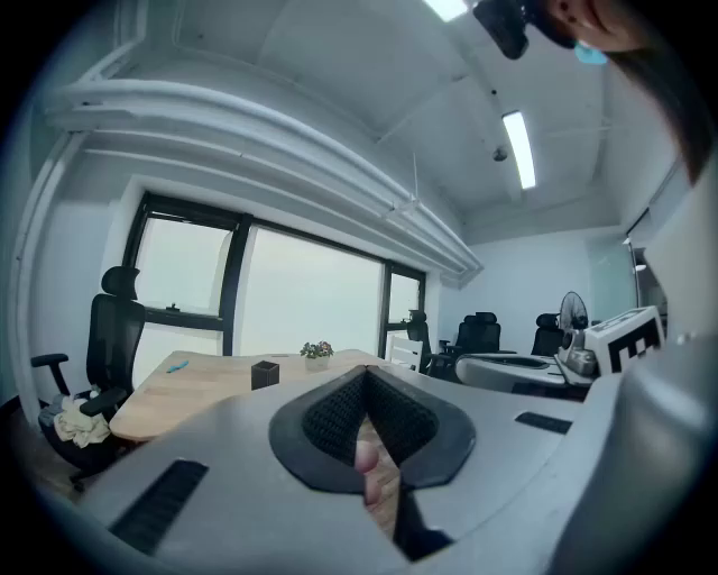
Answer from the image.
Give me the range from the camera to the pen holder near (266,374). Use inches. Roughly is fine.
Approx. 22 in.
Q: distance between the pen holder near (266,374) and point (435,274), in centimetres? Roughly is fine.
Approx. 264 cm.
